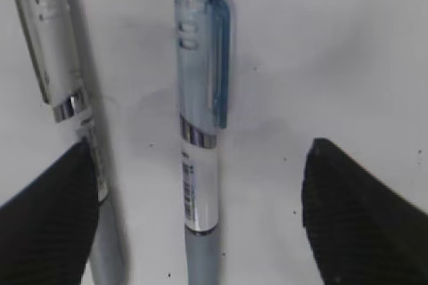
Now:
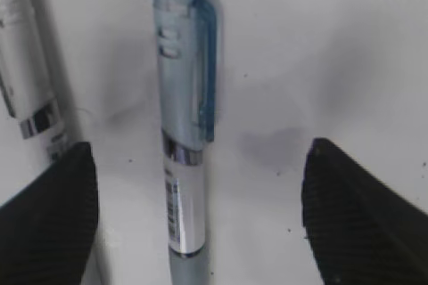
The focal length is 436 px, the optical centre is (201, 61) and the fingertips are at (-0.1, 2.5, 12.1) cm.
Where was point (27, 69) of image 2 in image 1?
[61, 59]
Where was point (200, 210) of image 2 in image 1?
[213, 191]
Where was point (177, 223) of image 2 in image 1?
[193, 203]
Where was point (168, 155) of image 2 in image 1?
[185, 138]
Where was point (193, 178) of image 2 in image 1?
[208, 160]
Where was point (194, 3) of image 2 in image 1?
[211, 0]
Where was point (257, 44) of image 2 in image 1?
[266, 39]
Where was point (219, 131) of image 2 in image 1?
[231, 119]
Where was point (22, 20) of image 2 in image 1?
[59, 15]
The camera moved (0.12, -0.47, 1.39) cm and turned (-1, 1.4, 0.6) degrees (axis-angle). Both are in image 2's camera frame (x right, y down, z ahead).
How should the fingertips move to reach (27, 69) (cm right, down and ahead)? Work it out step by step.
Match in image 1: (61, 59)
Lens distortion: small
Corrected for the turn = (61, 59) rotated by (1, -1.4, -0.6) degrees = (49, 53)
Parallax in x = 49 - 27 = 22 px
Pixels from centre = 49 - 201 = -152 px
Depth = (focal length × move right - pixels from centre × move ahead) / parallax = (436 × 0.12 - (-152) × 1.39) / 22 = (52.32 - (-211.28)) / 22 = 263.6 / 22 = 12.0 cm
Right of the camera = (x - centre x) × depth / focal length = (27 - 201) × 12.0 / 436 = -4.8 cm
Down from the camera = (y - centre y) × depth / focal length = (69 - 61) × 12.0 / 436 = 0.2 cm
Offset = (right, down, depth) - fingertips = (-4.8, 0.2, 12.0) - (-0.1, 2.5, 12.1) = (-4.7, -2.3, -0.1) cm
If I closed now, would that point be between the fingertips? no
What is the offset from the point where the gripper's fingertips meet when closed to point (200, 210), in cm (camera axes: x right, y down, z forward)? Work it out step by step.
Match in image 1: (213, 191)
Lens distortion: small
Corrected for the turn = (213, 191) rotated by (1, -1.4, -0.6) degrees = (204, 183)
Parallax in y = 183 - 210 = -27 px
Pixels from centre = 183 - 61 = 122 px
Depth = (focal length × move down - pixels from centre × move ahead) / parallax = (436 × (-0.47) - 122 × 1.39) / (-27) = (-204.92 - 169.58) / (-27) = -374.5 / (-27) = 13.9 cm
Right of the camera = (x - centre x) × depth / focal length = (200 - 201) × 13.9 / 436 = 0.0 cm
Down from the camera = (y - centre y) × depth / focal length = (210 - 61) × 13.9 / 436 = 4.8 cm
Offset = (right, down, depth) - fingertips = (0.0, 4.8, 13.9) - (-0.1, 2.5, 12.1) = (0.1, 2.3, 1.8) cm
If I closed now, would that point be between the fingertips? no
